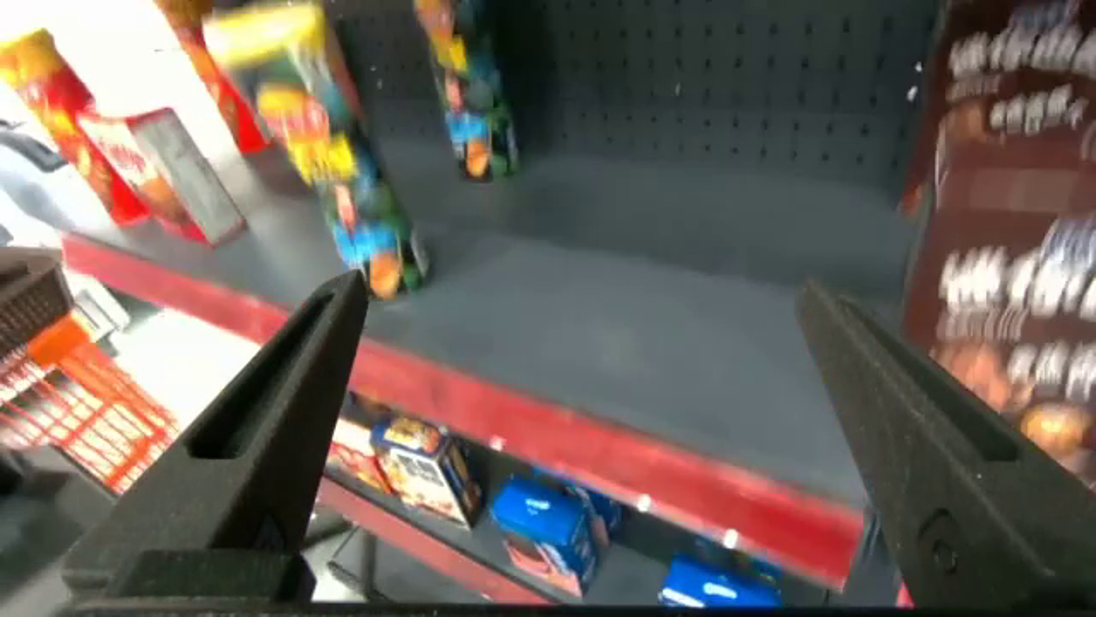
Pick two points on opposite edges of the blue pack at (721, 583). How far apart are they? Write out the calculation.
True size ≈ 9.3 cm
Edges: (667, 580), (772, 587)
Apparent size = √((772 − 667)² + (587 − 580)²) = 105 px
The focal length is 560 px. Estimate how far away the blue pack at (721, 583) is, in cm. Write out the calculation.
Depth = focal length × true size / apparent size = 560 × 9.3 / 105 = 49.6 cm
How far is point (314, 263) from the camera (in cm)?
51.5
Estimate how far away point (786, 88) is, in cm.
46.0
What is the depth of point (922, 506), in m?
0.082
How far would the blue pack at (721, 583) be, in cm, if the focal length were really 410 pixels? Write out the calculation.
Depth = focal length × true size / apparent size = 410 × 9.3 / 105 = 36.3 cm
